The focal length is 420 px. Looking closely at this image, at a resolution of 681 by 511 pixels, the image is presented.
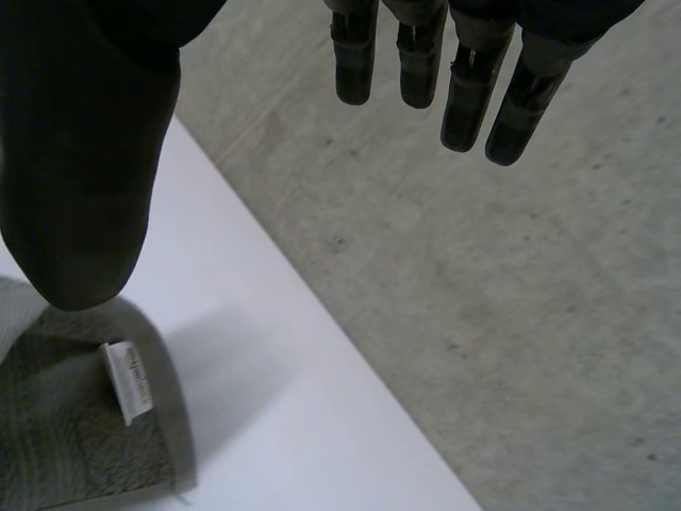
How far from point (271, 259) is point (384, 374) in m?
0.219

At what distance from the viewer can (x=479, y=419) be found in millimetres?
540

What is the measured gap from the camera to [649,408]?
47.9 centimetres

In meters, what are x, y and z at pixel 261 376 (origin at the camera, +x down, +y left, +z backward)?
(0.114, 0.069, -0.383)

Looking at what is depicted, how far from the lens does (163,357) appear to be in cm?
31.3

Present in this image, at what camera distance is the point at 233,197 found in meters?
0.597

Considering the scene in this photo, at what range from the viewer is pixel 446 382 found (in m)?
0.549

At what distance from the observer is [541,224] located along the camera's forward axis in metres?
0.494

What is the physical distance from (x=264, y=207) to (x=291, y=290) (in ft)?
0.443

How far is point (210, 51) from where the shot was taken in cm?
60.4

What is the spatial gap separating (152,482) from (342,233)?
382mm

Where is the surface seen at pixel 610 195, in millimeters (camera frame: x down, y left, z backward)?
(-64, -309, -469)

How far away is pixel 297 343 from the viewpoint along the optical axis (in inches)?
18.51

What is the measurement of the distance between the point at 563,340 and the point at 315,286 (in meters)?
0.321

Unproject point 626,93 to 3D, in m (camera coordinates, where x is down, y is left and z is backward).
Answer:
(-0.173, -0.316, -0.453)

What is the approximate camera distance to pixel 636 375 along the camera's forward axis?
480 mm

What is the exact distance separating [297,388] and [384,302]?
7.64 inches

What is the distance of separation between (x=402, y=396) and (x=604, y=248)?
0.309 meters
